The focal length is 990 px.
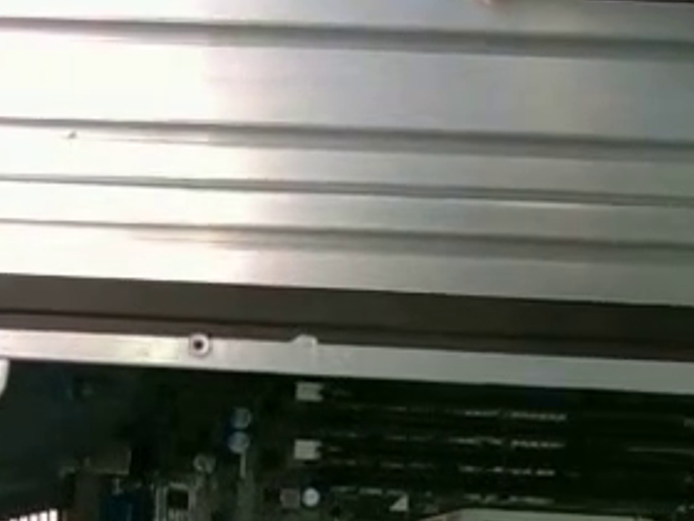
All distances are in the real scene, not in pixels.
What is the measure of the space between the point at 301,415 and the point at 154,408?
0.176 ft

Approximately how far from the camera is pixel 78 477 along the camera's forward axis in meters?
0.344

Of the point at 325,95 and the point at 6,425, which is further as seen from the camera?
the point at 325,95

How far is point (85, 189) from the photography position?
0.414 metres

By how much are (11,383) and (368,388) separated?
0.492 feet

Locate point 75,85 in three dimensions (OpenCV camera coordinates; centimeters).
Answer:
(-10.4, -6.7, 42.1)

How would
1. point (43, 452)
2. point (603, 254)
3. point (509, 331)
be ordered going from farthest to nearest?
point (603, 254)
point (43, 452)
point (509, 331)

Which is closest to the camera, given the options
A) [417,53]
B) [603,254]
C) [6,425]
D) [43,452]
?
[6,425]

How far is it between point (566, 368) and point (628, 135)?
200mm

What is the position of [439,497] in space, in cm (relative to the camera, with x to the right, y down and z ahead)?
(3.3, 8.5, 34.8)

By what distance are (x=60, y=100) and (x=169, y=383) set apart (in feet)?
0.417

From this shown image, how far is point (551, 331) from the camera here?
0.203m

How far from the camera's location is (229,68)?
0.411m

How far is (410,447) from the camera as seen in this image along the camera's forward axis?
0.352 metres

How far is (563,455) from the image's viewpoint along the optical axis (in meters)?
0.340

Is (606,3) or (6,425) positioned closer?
(6,425)

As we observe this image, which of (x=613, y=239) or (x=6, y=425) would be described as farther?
(x=613, y=239)

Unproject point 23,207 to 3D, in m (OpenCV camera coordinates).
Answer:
(-0.125, -0.019, 0.418)

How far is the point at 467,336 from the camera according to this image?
8.13 inches

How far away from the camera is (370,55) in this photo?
0.401 m

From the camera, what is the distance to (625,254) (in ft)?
1.221

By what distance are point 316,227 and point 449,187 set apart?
54 mm

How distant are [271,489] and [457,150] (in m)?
0.147
